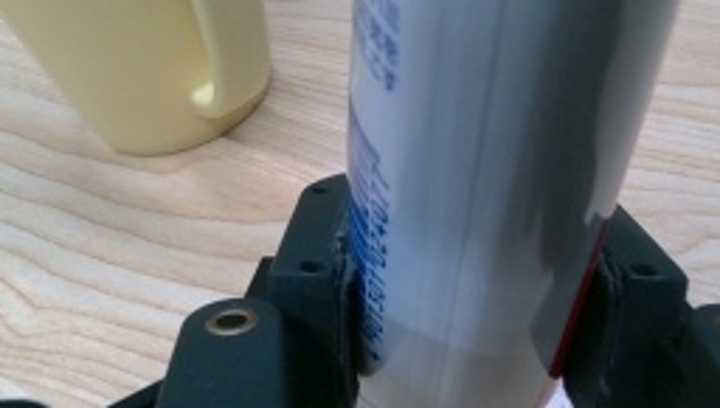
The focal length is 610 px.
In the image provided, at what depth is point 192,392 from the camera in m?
0.061

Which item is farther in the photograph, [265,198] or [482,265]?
[265,198]

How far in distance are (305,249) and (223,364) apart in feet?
0.069

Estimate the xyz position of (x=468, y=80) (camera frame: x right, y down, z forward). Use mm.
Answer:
(10, -11, 54)

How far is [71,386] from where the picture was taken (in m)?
0.159

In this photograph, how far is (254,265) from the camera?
0.573ft

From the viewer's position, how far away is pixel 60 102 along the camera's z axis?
0.773ft

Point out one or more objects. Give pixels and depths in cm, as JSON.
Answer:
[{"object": "tube", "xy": [510, 150], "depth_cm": 5.7}]

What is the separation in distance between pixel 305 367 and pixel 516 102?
0.044m

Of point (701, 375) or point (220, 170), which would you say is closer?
point (701, 375)

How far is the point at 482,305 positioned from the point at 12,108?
0.227 m

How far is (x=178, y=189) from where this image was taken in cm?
19.8

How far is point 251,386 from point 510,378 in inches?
1.38

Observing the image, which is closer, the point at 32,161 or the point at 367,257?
the point at 367,257

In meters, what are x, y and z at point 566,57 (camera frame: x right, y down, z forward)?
(0.018, -0.013, 0.051)

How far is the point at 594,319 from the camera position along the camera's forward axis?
0.078m

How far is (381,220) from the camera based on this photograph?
0.070 m

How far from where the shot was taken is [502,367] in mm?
76
